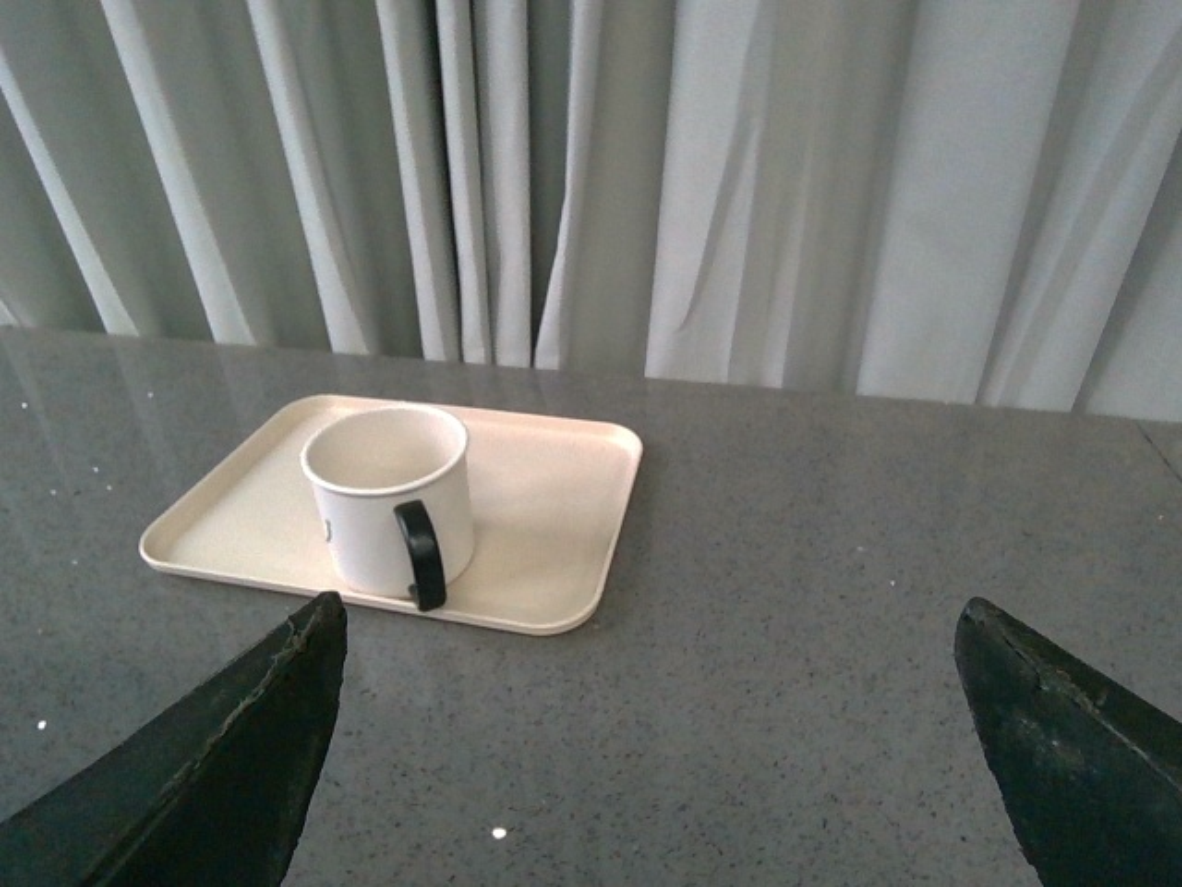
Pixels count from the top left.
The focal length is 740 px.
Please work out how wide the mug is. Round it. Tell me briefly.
Looks like 9 centimeters.
